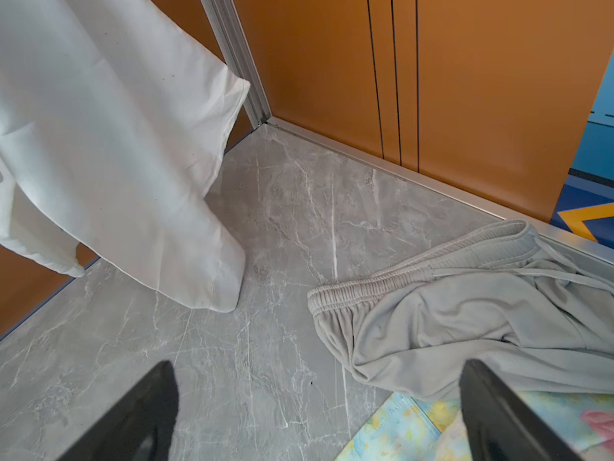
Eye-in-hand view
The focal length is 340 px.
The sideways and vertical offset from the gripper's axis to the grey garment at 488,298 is 0.189 meters to the right and 0.185 meters down.
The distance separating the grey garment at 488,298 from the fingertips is 0.340 meters.
